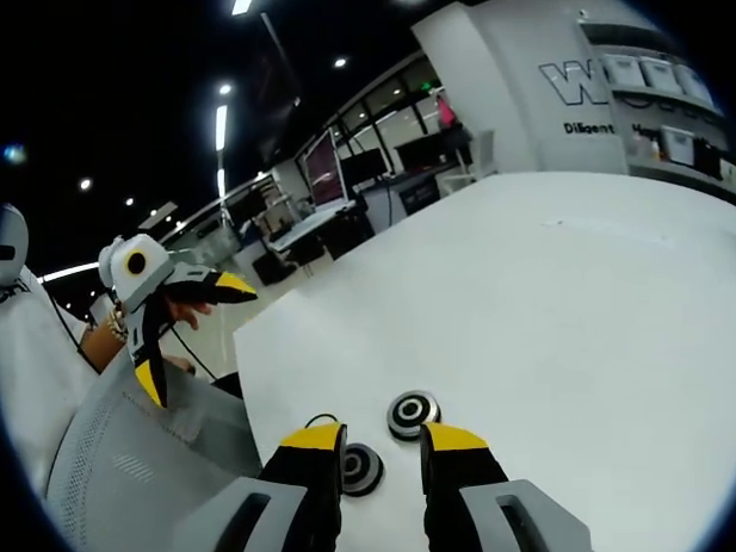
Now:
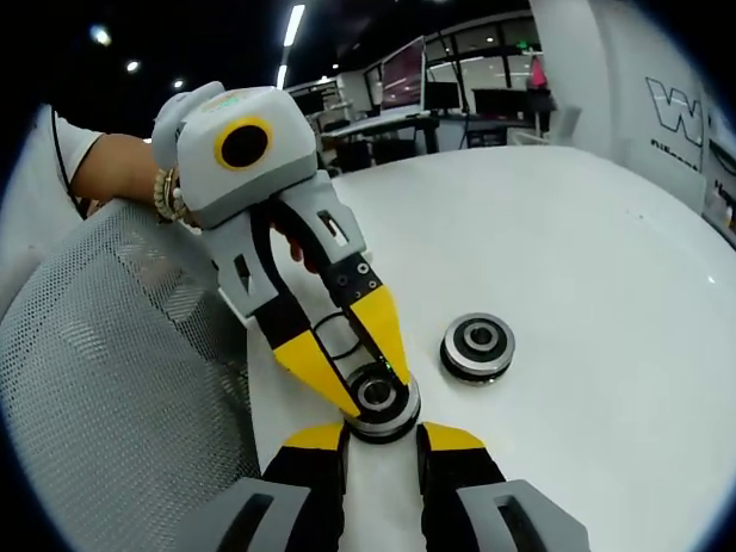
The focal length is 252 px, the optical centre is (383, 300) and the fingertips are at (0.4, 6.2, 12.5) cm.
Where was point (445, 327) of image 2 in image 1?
[387, 409]
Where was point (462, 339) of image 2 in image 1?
[398, 415]
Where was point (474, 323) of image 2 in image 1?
[404, 401]
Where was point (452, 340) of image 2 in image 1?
[392, 418]
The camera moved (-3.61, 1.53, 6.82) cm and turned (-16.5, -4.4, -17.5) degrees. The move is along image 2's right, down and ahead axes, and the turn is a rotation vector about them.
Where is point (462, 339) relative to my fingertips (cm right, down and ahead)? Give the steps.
In image 1: (398, 415)
Lens distortion: small
Corrected for the turn = (398, 415) rotated by (16.5, 4.4, 17.5) degrees = (393, 339)
Shift in x = 393 - 462 = -69 px
Pixels from centre = 393 - 383 = 10 px
Depth = (focal length * move right - pixels from centre * move ahead) / shift = (252 * (-3.61) - 10 * 6.82) / (-69) = (-909.72 - 68.2) / (-69) = -977.92 / (-69) = 14.2 cm
Right of the camera ≈ 4.6 cm
Down from the camera ≈ 2.3 cm
From the fingertips = (right, down, depth) - fingertips = (4.6, 2.3, 14.2) - (0.4, 6.2, 12.5) = (4.2, -3.9, 1.7) cm
Would closing now pinch that exact spot? no
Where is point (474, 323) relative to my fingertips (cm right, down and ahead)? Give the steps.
In image 1: (404, 401)
Lens distortion: small
Corrected for the turn = (404, 401) rotated by (16.5, 4.4, 17.5) degrees = (402, 329)
Shift in x = 402 - 474 = -72 px
Pixels from centre = 402 - 383 = 19 px
Depth = (focal length * move right - pixels from centre * move ahead) / shift = (252 * (-3.61) - 19 * 6.82) / (-72) = (-909.72 - 129.58) / (-72) = -1039.3 / (-72) = 14.4 cm
Right of the camera ≈ 5.4 cm
Down from the camera ≈ 1.4 cm
From the fingertips = (right, down, depth) - fingertips = (5.4, 1.4, 14.4) - (0.4, 6.2, 12.5) = (5.0, -4.8, 1.9) cm
Would closing now pinch that exact spot? no
